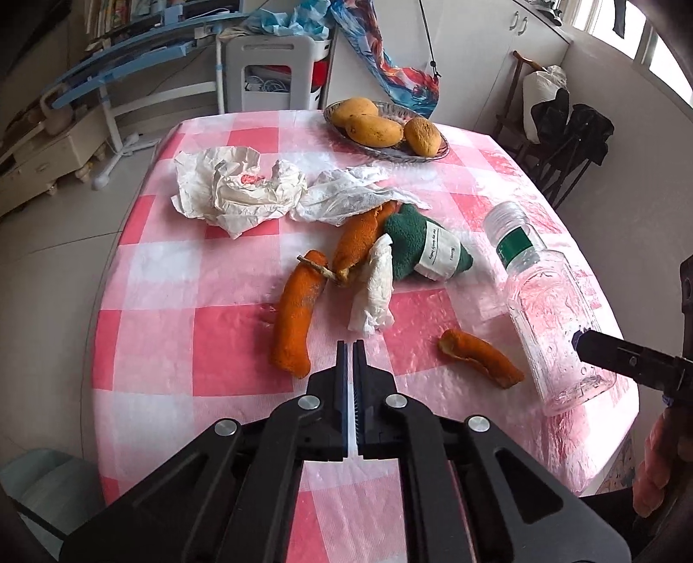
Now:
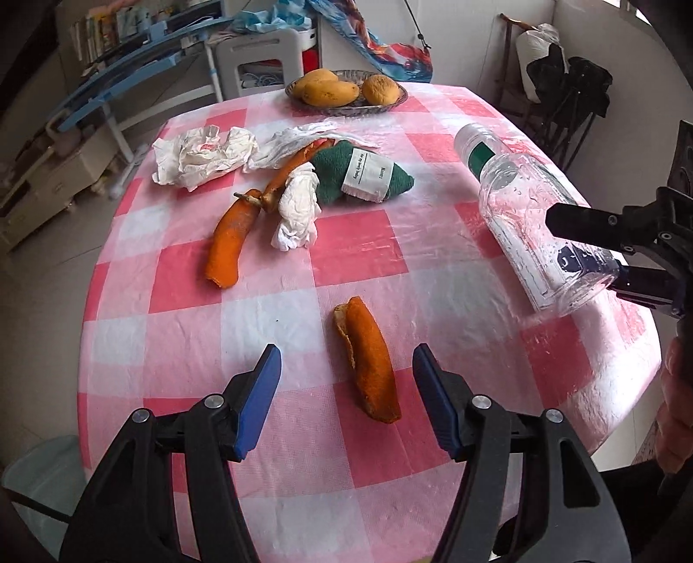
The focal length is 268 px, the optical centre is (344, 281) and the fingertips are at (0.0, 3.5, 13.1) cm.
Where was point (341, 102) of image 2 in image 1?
[386, 144]
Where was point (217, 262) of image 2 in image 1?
[291, 347]
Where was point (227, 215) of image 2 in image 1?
[293, 286]
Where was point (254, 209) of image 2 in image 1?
[323, 281]
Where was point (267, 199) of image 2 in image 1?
[343, 275]
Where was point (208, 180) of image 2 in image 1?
[254, 226]
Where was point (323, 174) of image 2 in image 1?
[397, 247]
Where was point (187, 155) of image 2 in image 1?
[227, 187]
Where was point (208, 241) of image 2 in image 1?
[264, 310]
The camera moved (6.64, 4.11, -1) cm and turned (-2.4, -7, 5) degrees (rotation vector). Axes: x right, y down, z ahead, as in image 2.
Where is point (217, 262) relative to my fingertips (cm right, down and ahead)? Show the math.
Same point in image 1: (291, 347)
Lens distortion: too large to triangulate
Estimated depth ≈ 14.2 cm
Right of the camera ≈ -7.4 cm
Down from the camera ≈ -1.1 cm
Offset = (right, down, depth) - fingertips = (-7.4, -1.1, 14.2) - (0.0, 3.5, 13.1) = (-7.4, -4.6, 1.1) cm
If I closed now, would that point be between the fingertips? no
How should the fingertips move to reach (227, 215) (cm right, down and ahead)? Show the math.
Same point in image 1: (293, 286)
Lens distortion: too large to triangulate
Estimated depth ≈ 15.6 cm
Right of the camera ≈ -7.5 cm
Down from the camera ≈ -4.2 cm
Offset = (right, down, depth) - fingertips = (-7.5, -4.2, 15.6) - (0.0, 3.5, 13.1) = (-7.5, -7.7, 2.5) cm
If I closed now, would that point be between the fingertips? no
